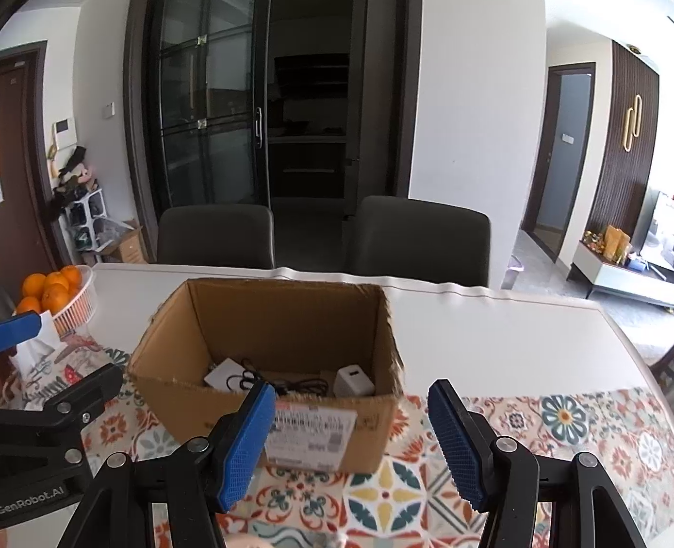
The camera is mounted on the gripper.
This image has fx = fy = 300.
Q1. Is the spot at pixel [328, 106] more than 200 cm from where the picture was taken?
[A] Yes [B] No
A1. A

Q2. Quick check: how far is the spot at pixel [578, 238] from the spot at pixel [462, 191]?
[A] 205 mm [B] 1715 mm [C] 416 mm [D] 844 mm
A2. B

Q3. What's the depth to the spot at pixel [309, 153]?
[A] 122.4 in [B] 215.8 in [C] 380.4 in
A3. A

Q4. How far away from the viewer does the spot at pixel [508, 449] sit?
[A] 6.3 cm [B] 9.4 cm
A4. A

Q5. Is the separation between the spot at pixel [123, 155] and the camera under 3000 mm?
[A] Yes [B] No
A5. A

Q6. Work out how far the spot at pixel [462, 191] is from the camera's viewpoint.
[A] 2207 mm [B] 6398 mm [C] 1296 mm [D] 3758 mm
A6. C

